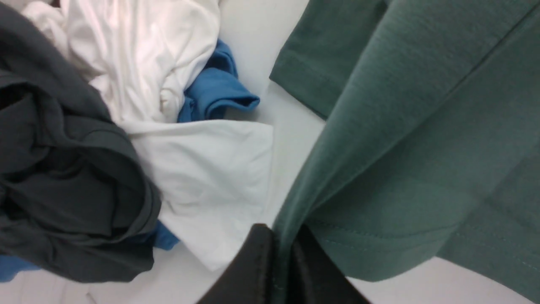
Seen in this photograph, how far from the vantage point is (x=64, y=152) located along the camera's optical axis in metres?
0.254

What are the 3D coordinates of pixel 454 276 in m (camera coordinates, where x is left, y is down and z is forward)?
(-0.107, 0.070, 0.225)

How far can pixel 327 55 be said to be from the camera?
10.08 inches

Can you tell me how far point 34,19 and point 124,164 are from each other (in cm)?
13.8

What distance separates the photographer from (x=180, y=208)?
32.4 cm

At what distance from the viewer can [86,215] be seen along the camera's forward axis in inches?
11.08

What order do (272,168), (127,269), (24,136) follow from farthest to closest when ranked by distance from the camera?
(127,269), (272,168), (24,136)

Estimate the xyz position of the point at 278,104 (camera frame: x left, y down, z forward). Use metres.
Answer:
(-0.005, -0.040, 0.290)

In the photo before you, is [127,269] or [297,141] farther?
[127,269]

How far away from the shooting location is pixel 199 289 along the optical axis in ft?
1.244

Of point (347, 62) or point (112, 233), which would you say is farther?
point (112, 233)

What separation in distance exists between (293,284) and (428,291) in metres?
0.177

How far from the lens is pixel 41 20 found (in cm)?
29.0

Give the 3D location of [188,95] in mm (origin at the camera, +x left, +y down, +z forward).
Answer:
(67, -50, 308)

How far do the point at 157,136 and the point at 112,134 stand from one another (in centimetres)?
3.2

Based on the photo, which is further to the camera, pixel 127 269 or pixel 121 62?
pixel 127 269

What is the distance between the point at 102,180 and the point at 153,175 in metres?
0.035

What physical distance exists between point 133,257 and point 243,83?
0.195m

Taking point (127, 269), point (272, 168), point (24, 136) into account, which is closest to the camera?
point (24, 136)

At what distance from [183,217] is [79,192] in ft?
0.281

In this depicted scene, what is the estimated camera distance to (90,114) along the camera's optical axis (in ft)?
0.833

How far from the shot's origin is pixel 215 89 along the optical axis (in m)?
0.289

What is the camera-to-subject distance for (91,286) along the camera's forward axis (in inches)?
20.69
